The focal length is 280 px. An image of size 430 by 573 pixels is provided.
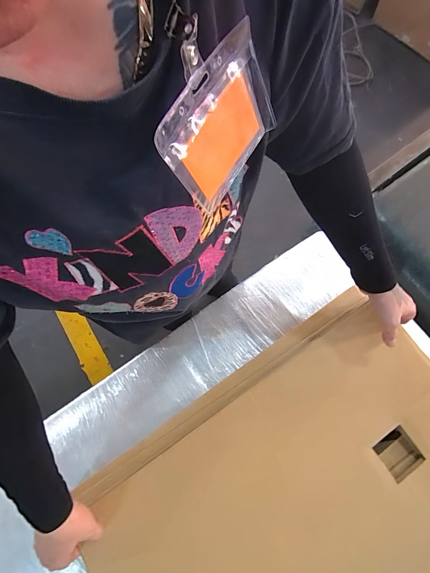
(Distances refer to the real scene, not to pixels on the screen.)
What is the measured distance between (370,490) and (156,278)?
0.539 metres

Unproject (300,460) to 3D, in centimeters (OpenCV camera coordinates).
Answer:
(16.3, 32.9, 53.8)

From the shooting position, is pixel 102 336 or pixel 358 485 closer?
pixel 358 485

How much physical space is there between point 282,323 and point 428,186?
63.2 cm

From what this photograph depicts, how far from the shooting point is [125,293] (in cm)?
27.8

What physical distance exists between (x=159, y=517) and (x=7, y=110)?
1.967 ft

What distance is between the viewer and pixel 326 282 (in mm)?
658

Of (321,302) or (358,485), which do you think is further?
(321,302)

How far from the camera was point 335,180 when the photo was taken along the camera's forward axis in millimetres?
388

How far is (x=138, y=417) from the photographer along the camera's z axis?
573mm

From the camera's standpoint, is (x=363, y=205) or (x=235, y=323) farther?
(x=235, y=323)

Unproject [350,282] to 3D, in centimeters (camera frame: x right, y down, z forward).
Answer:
(30.7, -1.0, 64.3)

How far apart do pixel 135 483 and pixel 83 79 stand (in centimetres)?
56.8

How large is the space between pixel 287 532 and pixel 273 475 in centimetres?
9.1

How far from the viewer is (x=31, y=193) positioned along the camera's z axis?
0.571 ft

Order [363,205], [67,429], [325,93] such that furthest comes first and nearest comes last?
[67,429] > [363,205] > [325,93]

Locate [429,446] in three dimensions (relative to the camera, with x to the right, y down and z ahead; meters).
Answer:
(0.375, 0.280, 0.498)

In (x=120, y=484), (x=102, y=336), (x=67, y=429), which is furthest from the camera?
(x=102, y=336)

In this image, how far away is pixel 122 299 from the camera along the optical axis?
0.286 metres

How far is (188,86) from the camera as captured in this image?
0.571ft

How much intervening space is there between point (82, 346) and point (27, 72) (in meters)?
1.365

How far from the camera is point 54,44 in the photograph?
152 millimetres

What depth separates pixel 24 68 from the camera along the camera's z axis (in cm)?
15.3
